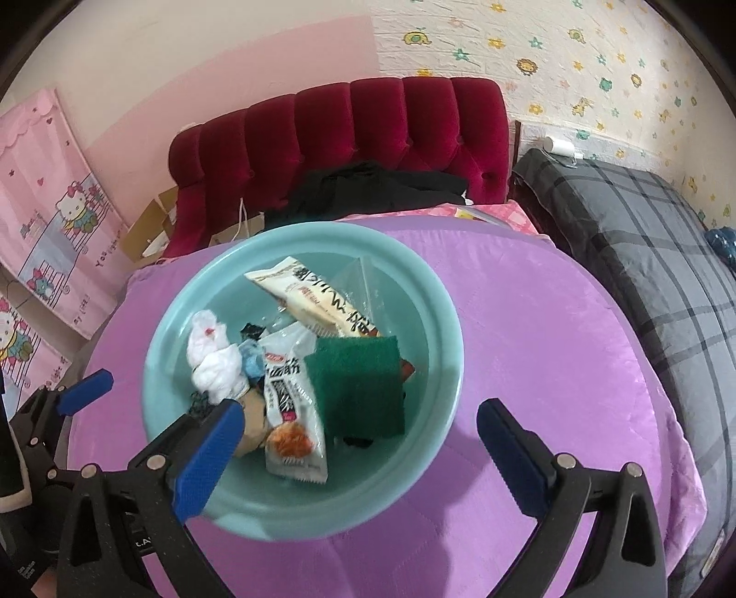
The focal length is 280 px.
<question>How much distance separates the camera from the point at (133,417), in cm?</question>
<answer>Roughly 26.8 centimetres.</answer>
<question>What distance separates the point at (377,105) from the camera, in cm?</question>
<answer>That's 71.0 centimetres.</answer>
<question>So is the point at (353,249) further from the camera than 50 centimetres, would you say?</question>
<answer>No.</answer>
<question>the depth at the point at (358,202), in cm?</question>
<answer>Around 69.7 centimetres.</answer>
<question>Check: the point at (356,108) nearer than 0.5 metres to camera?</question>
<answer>No.</answer>
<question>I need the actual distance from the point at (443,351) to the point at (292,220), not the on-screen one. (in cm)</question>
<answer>Looks like 67.8 centimetres.</answer>
